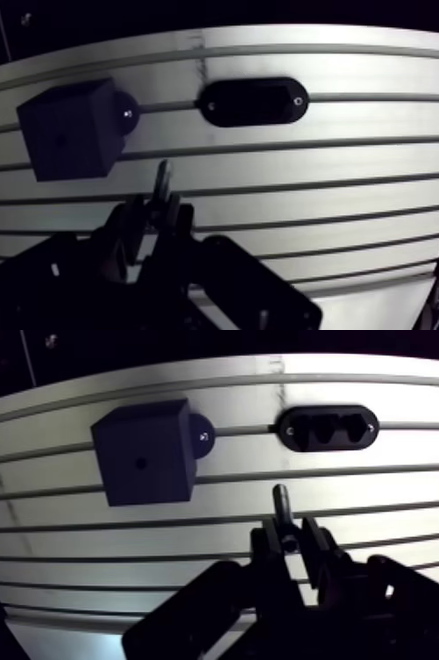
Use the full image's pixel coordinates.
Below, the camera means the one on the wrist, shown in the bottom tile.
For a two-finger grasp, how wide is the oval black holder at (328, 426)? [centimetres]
About 4.5 cm.

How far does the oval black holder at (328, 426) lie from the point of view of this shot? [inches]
About 11.5 in.

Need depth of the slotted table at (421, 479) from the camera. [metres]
About 0.346 m.

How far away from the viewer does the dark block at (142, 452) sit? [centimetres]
About 26.3 cm.

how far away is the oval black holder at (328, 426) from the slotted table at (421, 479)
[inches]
About 5.9 in.

